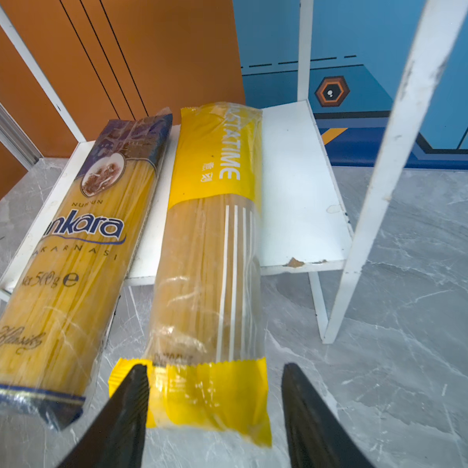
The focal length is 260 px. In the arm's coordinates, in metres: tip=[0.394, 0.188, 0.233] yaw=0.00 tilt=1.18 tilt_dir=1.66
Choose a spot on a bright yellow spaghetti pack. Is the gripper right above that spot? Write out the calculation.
Bright yellow spaghetti pack: at (206, 363)
Spot straight below the gripper: (226, 388)
Error right in the image ≈ -0.009 m
Error up in the image ≈ 0.009 m
Image right, in the arm's axes = (cos(yaw), sin(yaw)) = (cos(0.00), sin(0.00)) = (1.000, 0.000)
Image up, in the arm's axes = (-sin(yaw), cos(yaw)) = (0.000, 1.000)
Move = error right · image right + error up · image up = -0.009 · (1.000, 0.000) + 0.009 · (0.000, 1.000) = (-0.009, 0.009) m
New position = tip + move = (0.394, 0.188) + (-0.009, 0.009) = (0.385, 0.197) m
Length of the move = √((-0.009)² + 0.009²) = 0.013 m
Lined up (within 0.02 m)? 0.013 < 0.02, so yes
